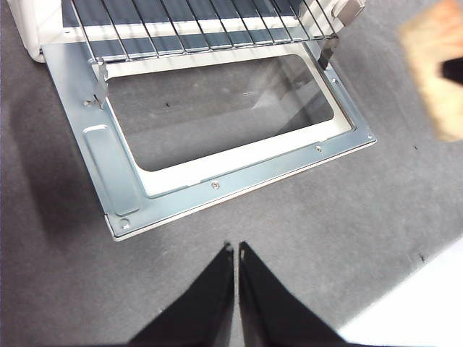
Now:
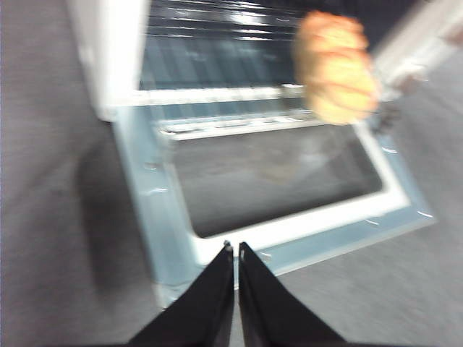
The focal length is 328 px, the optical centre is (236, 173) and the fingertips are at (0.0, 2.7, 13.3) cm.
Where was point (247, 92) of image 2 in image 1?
[188, 26]
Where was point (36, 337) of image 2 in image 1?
out of view
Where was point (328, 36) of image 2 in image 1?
out of view
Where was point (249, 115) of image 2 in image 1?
[192, 49]
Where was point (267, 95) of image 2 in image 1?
[209, 29]
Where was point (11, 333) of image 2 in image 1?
out of view
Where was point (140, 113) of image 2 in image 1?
[75, 50]
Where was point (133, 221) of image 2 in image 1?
[78, 163]
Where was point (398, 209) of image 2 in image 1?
[342, 133]
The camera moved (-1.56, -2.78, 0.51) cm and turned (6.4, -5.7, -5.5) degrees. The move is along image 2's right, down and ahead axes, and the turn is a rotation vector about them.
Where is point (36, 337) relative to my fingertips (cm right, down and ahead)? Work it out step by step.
Same point in image 1: out of view, so can't triangulate
Estimated depth: about 21.6 cm
Right of the camera = (x - centre x) * depth / focal length = (36 - 236) * 21.6 / 328 = -13.2 cm
Down from the camera = (y - centre y) * depth / focal length = (337 - 173) * 21.6 / 328 = 10.8 cm
From the fingertips = (right, down, depth) - fingertips = (-13.2, 10.8, 21.6) - (0.0, 2.7, 13.3) = (-13.2, 8.1, 8.3) cm
Between the fingers? no
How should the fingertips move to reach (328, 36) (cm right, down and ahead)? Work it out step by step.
Same point in image 1: out of view, so can't triangulate
Estimated depth: about 28.4 cm
Right of the camera = (x - centre x) * depth / focal length = (328 - 236) * 28.4 / 328 = 8.0 cm
Down from the camera = (y - centre y) * depth / focal length = (36 - 173) * 28.4 / 328 = -11.9 cm
From the fingertips = (right, down, depth) - fingertips = (8.0, -11.9, 28.4) - (0.0, 2.7, 13.3) = (8.0, -14.6, 15.1) cm
Between the fingers? no
